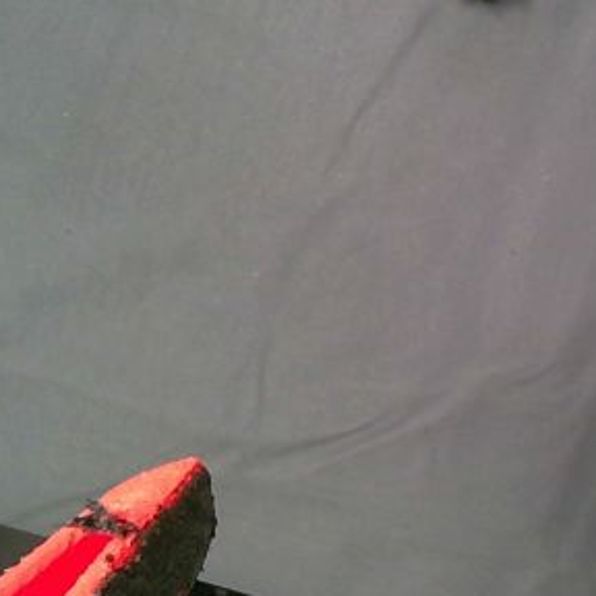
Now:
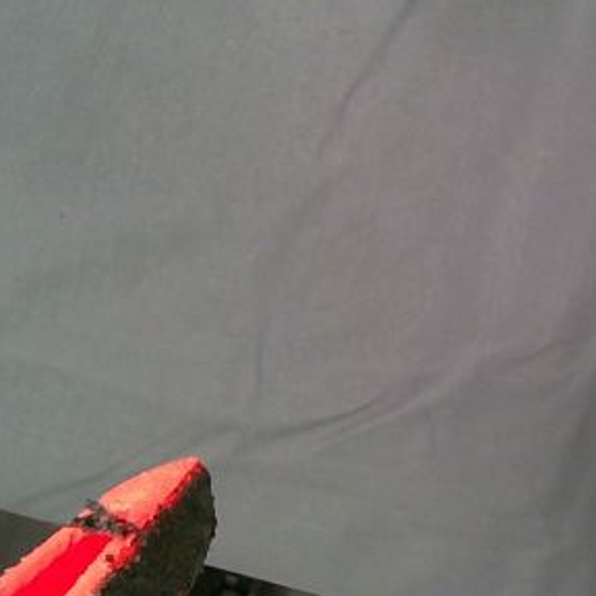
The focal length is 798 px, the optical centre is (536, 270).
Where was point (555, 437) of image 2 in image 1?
[554, 459]
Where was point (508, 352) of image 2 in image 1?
[509, 374]
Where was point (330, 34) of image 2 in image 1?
[338, 56]
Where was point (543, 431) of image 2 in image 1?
[542, 453]
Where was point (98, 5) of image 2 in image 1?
[109, 23]
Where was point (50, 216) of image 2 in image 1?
[56, 231]
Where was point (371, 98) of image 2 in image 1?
[378, 120]
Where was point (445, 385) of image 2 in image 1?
[446, 406]
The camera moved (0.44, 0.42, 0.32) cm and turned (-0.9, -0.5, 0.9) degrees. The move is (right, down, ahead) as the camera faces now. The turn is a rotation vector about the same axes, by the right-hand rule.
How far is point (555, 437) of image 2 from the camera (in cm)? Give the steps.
In image 1: (554, 459)
Lens distortion: small
Without the rotation = (554, 459) rotated by (0.9, 0.5, -0.9) degrees = (564, 445)
Disparity in x = 564 - 555 = 9 px, too small to triangulate
Estimated depth ~ 36.2 cm
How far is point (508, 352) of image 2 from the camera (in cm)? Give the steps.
In image 1: (509, 374)
Lens distortion: small
Without the rotation = (509, 374) rotated by (0.9, 0.5, -0.9) degrees = (518, 362)
Disparity in x = 518 - 508 = 10 px
Pixels from centre = 518 - 536 = -18 px
Depth = (focal length * move right - pixels from centre * move ahead) / disparity = (798 * 0.44 - (-18) * 0.32) / 10 = (351.12 - (-5.76)) / 10 = 356.88 / 10 = 35.7 cm
